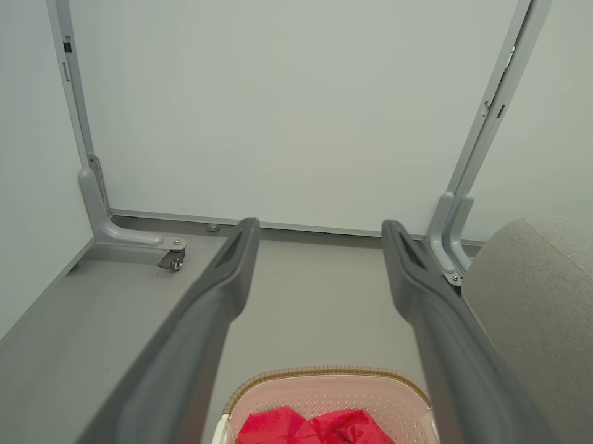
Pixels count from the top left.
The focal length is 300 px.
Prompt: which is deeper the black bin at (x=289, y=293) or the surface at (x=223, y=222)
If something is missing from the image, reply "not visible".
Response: not visible

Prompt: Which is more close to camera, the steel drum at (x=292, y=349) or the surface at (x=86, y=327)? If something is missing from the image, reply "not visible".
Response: not visible

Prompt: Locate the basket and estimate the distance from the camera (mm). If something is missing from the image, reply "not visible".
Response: (x=323, y=375), 454 millimetres

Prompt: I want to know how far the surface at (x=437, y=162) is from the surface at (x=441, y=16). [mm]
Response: 349 millimetres

